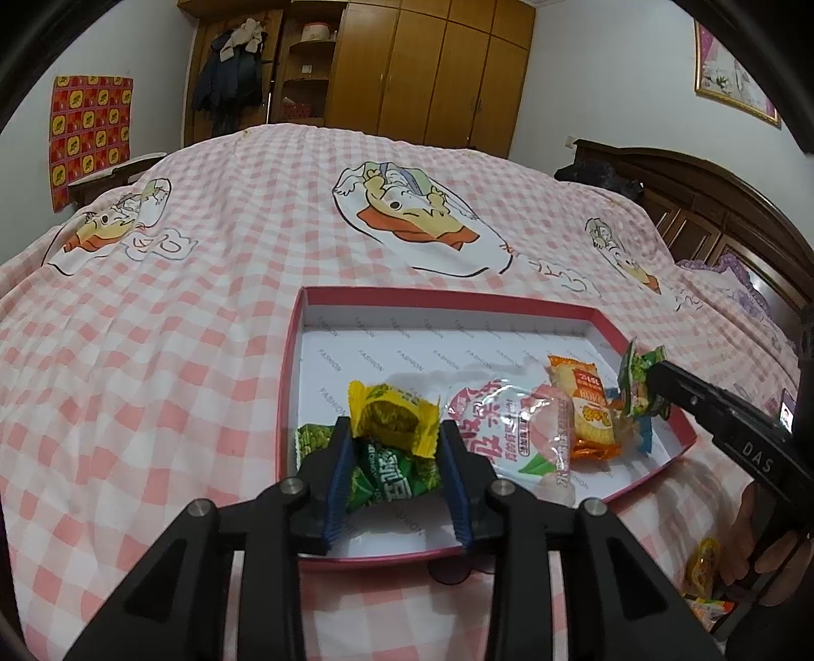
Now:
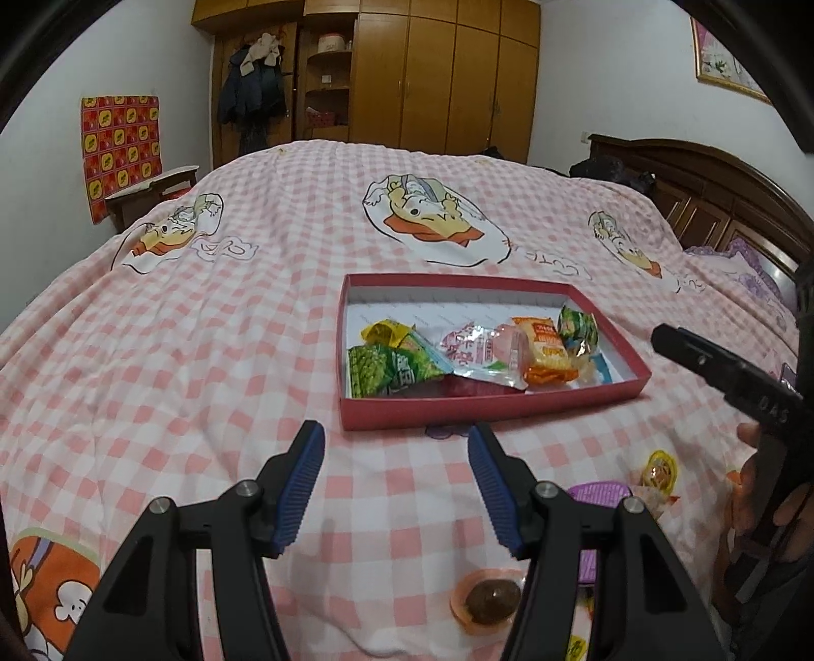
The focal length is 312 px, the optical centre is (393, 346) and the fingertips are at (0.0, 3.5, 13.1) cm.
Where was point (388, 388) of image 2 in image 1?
[368, 504]
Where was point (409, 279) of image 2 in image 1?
[392, 297]
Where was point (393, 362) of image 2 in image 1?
[372, 466]
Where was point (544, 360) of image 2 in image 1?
[583, 428]
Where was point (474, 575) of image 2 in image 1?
out of view
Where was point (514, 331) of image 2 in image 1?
[559, 399]
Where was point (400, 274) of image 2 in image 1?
[379, 288]
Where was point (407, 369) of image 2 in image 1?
[398, 477]
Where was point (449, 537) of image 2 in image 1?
out of view
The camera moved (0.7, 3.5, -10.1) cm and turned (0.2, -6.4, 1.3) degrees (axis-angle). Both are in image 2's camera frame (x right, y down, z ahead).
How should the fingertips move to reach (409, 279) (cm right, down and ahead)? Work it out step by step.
Match in image 1: (392, 297)
Lens distortion: small
With the camera's turn undone = (392, 297) rotated by (-0.2, 6.4, -1.3) degrees = (426, 297)
Parallax in y = 297 − 279 = 18 px
Pixels from centre = 297 − 346 = -49 px
Depth = (focal length × move down − pixels from centre × move ahead) / parallax = (312 × 3.5 − (-49) × (-10.1)) / 18 = (1092 − 494.9) / 18 = 597.1 / 18 = 33.2 cm
Right of the camera = (x − centre x) × depth / focal length = (409 − 393) × 33.2 / 312 = 1.7 cm
Down from the camera = (y − centre y) × depth / focal length = (279 − 346) × 33.2 / 312 = -7.1 cm
From the fingertips = (right, down, depth) − fingertips = (1.7, -7.1, 33.2) − (0.0, 3.5, 13.1) = (1.7, -10.6, 20.1) cm
Between the fingers? no
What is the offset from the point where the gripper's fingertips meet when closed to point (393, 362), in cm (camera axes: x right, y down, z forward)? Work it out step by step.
Match in image 1: (372, 466)
Lens distortion: small
With the camera's turn undone = (372, 466) rotated by (-0.2, 6.4, -1.3) degrees = (410, 467)
Parallax in y = 467 − 362 = 105 px
Pixels from centre = 467 − 346 = 121 px
Depth = (focal length × move down − pixels from centre × move ahead) / parallax = (312 × 3.5 − 121 × (-10.1)) / 105 = (1092 − (-1222.1)) / 105 = 2314.1 / 105 = 22.0 cm
Right of the camera = (x − centre x) × depth / focal length = (393 − 393) × 22.0 / 312 = 0.0 cm
Down from the camera = (y − centre y) × depth / focal length = (362 − 346) × 22.0 / 312 = 1.1 cm
From the fingertips = (right, down, depth) − fingertips = (0.0, 1.1, 22.0) − (0.0, 3.5, 13.1) = (0.0, -2.4, 8.9) cm
Between the fingers? no
